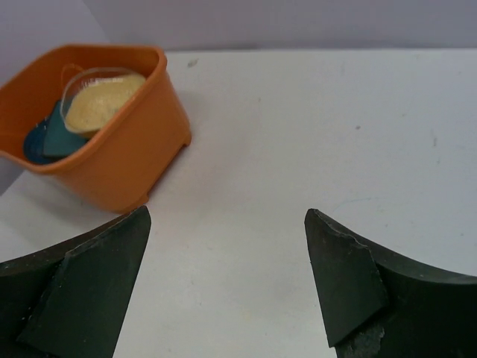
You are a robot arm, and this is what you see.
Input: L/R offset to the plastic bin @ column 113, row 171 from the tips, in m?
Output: Left by 0.180 meters.
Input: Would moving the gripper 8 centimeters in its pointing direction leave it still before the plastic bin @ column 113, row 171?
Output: Yes.
